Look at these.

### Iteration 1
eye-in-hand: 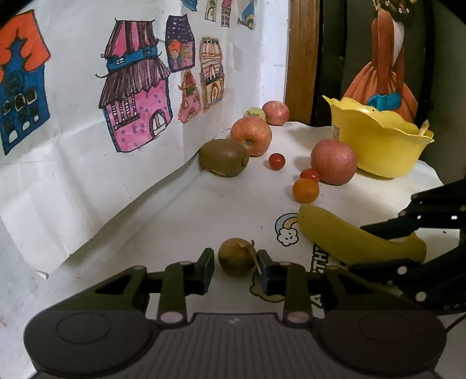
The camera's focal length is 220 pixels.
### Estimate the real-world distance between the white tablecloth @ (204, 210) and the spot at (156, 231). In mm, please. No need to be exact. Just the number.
56

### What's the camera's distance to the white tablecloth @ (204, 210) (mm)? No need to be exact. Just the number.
227

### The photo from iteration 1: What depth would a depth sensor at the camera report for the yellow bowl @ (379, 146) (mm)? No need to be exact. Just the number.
257


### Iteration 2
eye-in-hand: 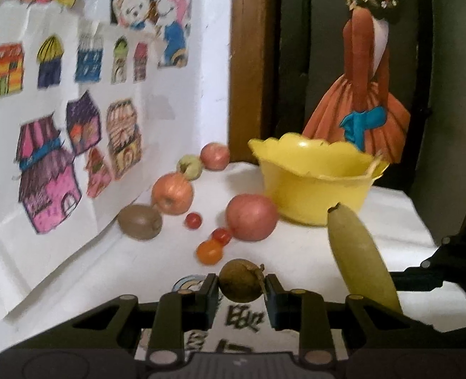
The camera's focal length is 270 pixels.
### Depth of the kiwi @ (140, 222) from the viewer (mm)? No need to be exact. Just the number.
332

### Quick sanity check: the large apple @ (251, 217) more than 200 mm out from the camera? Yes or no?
yes

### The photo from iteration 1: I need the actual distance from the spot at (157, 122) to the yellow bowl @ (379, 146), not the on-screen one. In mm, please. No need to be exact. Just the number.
292

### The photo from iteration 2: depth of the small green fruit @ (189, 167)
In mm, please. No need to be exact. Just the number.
529

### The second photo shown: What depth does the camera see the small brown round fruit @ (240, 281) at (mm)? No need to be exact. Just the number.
147

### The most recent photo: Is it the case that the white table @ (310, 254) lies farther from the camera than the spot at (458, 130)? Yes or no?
no

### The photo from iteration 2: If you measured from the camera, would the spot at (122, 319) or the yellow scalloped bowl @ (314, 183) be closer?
spot at (122, 319)

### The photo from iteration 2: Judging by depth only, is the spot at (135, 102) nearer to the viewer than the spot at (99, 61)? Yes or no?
no

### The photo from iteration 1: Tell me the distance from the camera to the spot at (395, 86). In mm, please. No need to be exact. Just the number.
682

